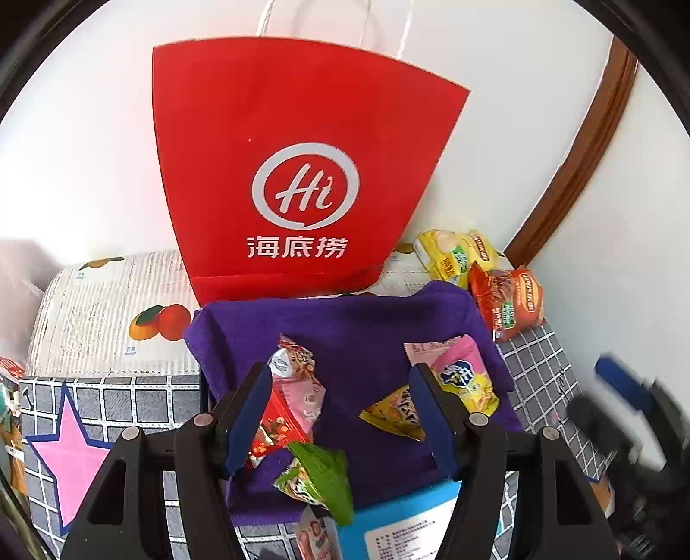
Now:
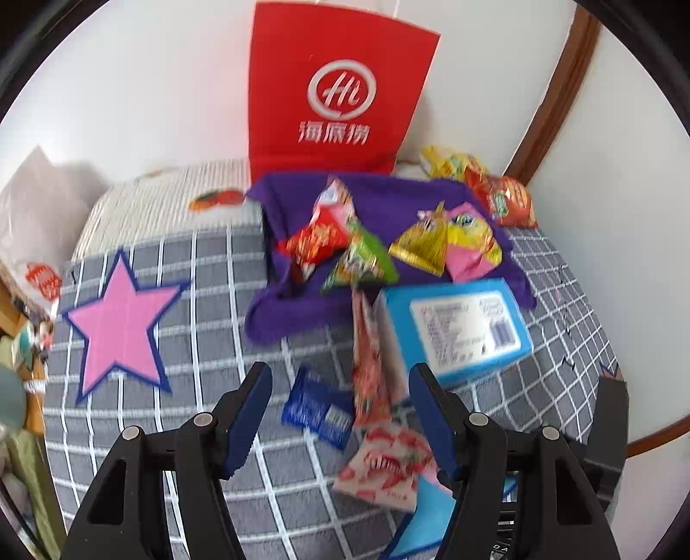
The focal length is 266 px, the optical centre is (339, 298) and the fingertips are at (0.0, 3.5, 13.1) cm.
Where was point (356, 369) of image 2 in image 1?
out of view
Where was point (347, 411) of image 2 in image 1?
out of view
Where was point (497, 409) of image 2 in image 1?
out of view
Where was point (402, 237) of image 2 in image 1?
[377, 408]
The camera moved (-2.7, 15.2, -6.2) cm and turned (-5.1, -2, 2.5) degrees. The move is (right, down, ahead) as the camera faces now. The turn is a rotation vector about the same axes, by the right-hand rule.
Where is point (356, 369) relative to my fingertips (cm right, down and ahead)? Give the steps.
Same point in image 1: out of view, so can't triangulate
Estimated depth ≈ 20.8 cm
Right of the camera ≈ 1.3 cm
Down from the camera ≈ 5.7 cm
Offset = (right, down, depth) - fingertips = (1.3, 5.7, 20.8) - (0.0, 3.5, 13.1) = (1.3, 2.2, 7.7) cm
Would closing now pinch that exact spot? no
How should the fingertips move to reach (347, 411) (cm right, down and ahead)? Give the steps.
Same point in image 1: out of view, so can't triangulate
Estimated depth ≈ 19.8 cm
Right of the camera ≈ 0.6 cm
Down from the camera ≈ 8.9 cm
Offset = (right, down, depth) - fingertips = (0.6, 8.9, 19.8) - (0.0, 3.5, 13.1) = (0.6, 5.4, 6.7) cm
Would closing now pinch that exact spot? no
